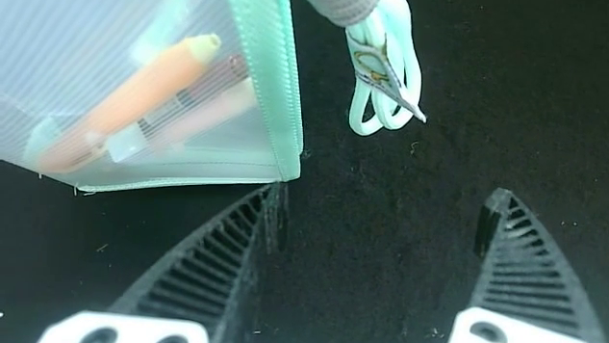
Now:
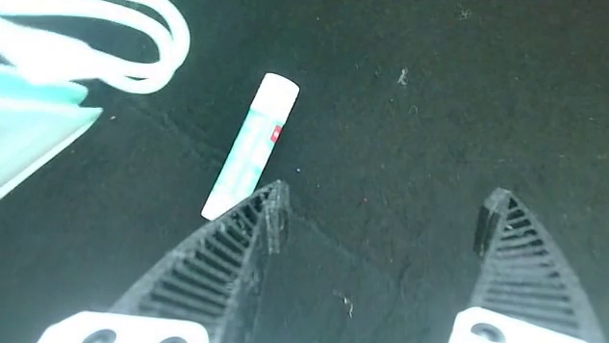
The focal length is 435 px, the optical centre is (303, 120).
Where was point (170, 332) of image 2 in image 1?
on the gripper
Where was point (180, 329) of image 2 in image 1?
on the gripper
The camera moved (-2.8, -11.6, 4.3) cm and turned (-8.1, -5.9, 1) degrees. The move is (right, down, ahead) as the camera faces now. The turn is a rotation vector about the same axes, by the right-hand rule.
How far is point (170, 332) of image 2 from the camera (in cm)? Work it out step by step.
Same point in image 1: it moves with the camera, so can't triangulate
Estimated depth ≈ 7.4 cm
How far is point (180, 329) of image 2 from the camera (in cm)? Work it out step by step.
Same point in image 1: it moves with the camera, so can't triangulate
Estimated depth ≈ 7.4 cm
